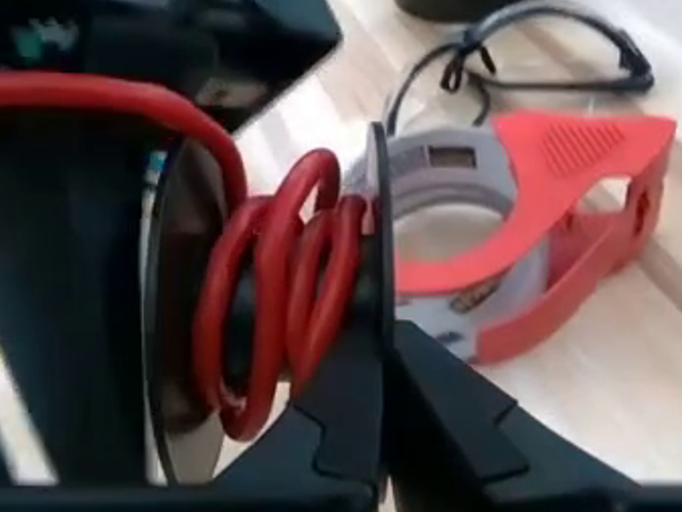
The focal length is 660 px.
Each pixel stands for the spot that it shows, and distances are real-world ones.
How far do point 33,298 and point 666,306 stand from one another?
23.7 centimetres

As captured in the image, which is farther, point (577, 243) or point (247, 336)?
point (577, 243)

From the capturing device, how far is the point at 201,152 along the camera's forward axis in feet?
0.387

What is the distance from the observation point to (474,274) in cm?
21.8

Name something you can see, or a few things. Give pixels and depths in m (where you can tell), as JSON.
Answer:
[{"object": "red windings", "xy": [282, 286], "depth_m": 0.106}, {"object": "thin black cord", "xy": [543, 41]}]

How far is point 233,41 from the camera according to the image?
0.132m

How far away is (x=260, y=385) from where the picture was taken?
0.108 m

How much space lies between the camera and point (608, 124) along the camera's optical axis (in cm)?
24.4

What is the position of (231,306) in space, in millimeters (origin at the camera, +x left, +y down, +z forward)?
(18, 8, 109)

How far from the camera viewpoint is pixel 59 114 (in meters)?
0.096

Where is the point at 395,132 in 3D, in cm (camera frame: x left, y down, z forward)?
(-2.9, -6.6, 34.6)

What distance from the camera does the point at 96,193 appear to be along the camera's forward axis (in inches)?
3.89

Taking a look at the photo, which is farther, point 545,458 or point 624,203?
point 624,203

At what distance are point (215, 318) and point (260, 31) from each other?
0.062m

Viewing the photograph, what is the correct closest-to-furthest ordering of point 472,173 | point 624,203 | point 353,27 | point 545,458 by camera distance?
point 545,458
point 624,203
point 472,173
point 353,27

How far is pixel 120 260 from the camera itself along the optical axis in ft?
0.327

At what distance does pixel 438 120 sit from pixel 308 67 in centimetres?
20.1

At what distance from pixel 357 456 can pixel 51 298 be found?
2.28 inches
